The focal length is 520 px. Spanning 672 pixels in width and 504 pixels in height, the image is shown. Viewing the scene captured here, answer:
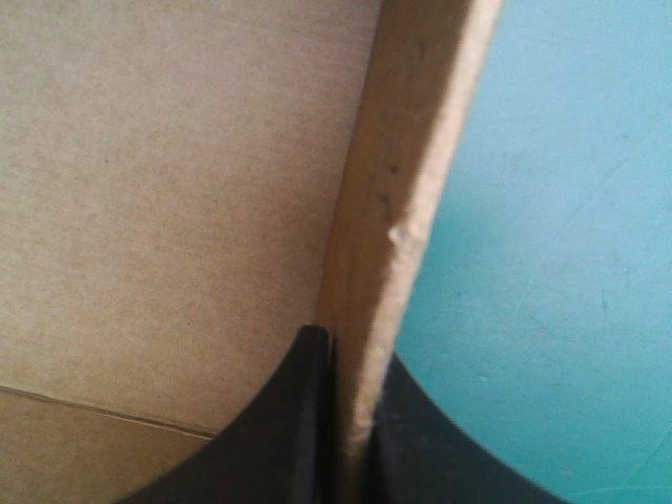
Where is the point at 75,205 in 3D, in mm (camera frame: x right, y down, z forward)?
(-85, -7, 171)

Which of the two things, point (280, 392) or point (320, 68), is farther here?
point (320, 68)

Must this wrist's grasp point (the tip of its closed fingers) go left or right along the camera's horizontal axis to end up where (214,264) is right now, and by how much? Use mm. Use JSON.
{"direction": "left", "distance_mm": 41}

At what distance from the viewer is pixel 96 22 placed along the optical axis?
158 millimetres

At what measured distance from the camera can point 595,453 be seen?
7.02 inches

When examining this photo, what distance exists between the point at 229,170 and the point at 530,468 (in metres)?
0.14

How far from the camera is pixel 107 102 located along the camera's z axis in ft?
0.54

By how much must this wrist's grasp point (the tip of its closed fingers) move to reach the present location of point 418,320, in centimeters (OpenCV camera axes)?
(2.7, -0.1, 5.1)

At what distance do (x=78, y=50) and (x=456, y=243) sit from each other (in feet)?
0.43

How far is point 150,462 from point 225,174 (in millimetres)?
99

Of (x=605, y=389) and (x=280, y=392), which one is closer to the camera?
(x=280, y=392)

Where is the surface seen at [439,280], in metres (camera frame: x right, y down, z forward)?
(0.034, 0.017, 0.170)

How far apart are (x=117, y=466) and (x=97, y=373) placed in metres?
0.03

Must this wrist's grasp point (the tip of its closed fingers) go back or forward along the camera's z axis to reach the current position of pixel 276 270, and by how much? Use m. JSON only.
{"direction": "forward", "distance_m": 0.049}

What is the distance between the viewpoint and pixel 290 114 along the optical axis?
161mm

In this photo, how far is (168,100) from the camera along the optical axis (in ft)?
0.53

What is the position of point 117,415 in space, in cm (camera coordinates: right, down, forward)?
(-7.8, 6.7, 18.6)

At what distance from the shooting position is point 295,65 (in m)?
0.16

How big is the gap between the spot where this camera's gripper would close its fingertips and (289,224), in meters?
0.06

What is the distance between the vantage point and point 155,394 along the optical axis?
183mm

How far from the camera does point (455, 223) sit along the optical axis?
0.17m

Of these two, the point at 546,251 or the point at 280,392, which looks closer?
the point at 280,392

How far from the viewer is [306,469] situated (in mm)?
66

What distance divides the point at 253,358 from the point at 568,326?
10.5cm

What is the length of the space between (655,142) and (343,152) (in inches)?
3.66
